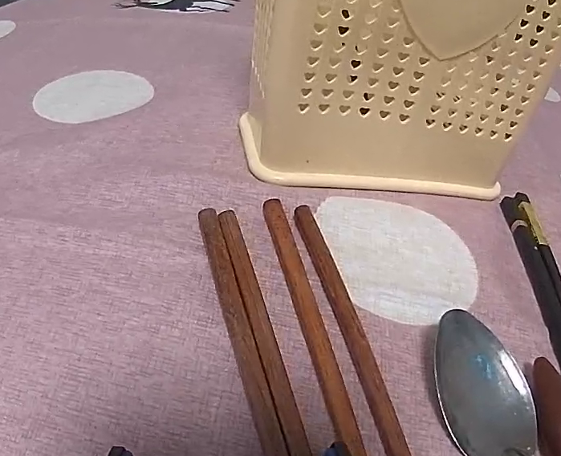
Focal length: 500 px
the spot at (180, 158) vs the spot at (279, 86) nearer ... the spot at (279, 86)
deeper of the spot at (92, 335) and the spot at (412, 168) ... the spot at (412, 168)
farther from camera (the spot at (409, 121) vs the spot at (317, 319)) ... the spot at (409, 121)
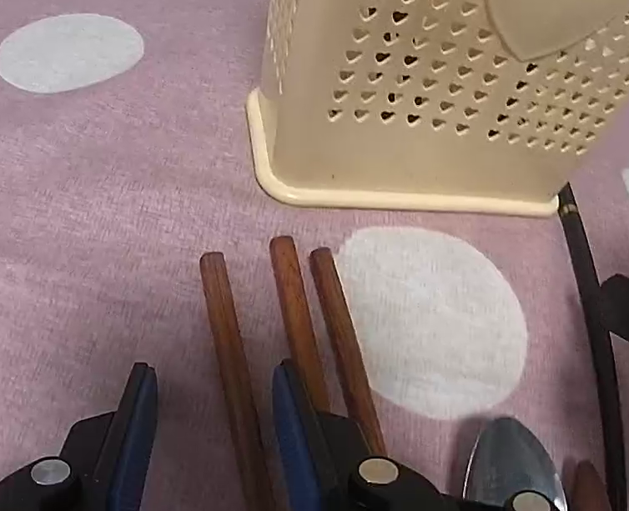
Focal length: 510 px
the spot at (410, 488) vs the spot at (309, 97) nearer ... the spot at (410, 488)
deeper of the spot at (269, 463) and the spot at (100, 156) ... the spot at (100, 156)
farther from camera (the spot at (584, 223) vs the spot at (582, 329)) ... the spot at (584, 223)
